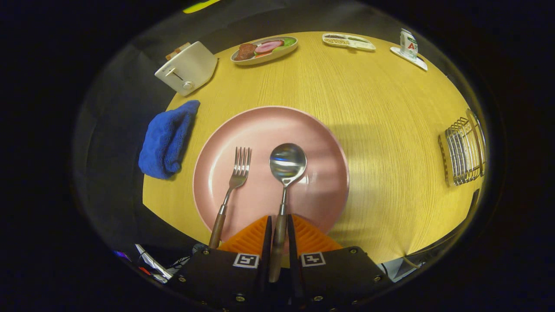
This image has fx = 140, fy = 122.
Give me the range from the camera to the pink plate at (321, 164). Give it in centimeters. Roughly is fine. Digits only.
16
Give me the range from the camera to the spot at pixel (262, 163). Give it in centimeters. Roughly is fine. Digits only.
18
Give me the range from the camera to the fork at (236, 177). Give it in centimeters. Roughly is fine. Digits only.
18
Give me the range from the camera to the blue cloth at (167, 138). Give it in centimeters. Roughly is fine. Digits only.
19
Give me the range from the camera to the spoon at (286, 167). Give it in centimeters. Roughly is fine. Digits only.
16
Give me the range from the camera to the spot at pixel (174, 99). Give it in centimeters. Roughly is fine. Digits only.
35
